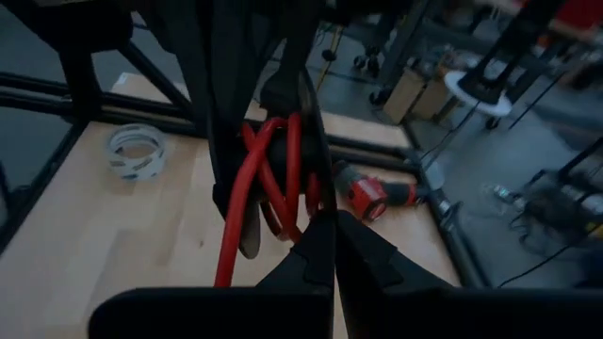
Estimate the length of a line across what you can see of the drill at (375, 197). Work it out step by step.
Physical size ≈ 8.8 cm
Edge pixels: (368, 220), (381, 180)
Size in the image = √((381 − 368)² + (220 − 180)²) = 42 px
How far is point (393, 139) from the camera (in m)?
0.840
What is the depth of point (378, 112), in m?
2.493
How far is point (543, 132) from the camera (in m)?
3.245
